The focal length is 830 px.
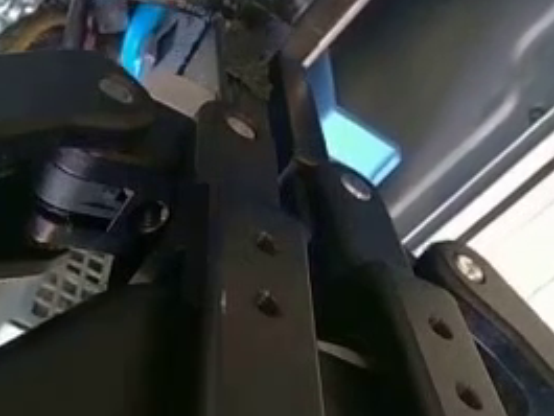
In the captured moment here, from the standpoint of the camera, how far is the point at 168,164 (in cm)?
10.9

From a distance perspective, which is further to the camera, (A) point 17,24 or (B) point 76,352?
(A) point 17,24

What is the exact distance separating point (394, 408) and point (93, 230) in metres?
0.045

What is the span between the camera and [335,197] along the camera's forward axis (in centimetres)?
12.0

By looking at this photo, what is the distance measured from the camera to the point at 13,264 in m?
0.103

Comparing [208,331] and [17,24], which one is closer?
[208,331]

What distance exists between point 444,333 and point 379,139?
10.0 cm

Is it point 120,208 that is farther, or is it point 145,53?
point 145,53

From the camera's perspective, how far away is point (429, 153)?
21.6 centimetres

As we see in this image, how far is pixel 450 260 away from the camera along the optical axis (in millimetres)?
118

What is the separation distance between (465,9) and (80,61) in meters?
0.153

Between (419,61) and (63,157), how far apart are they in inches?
6.27

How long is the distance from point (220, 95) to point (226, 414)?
0.221 feet

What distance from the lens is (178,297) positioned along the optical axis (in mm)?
89

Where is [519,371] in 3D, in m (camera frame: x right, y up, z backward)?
(0.030, -0.020, -0.108)

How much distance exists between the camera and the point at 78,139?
0.099 metres

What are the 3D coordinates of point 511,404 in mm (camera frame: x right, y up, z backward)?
(29, -25, -110)

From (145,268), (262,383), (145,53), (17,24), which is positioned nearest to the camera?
(262,383)

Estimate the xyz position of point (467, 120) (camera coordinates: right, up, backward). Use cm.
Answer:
(4.8, 2.2, -21.1)

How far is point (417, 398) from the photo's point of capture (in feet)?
0.275

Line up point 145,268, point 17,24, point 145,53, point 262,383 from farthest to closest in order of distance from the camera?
point 17,24 > point 145,53 > point 145,268 > point 262,383

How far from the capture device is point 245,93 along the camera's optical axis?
0.134 metres
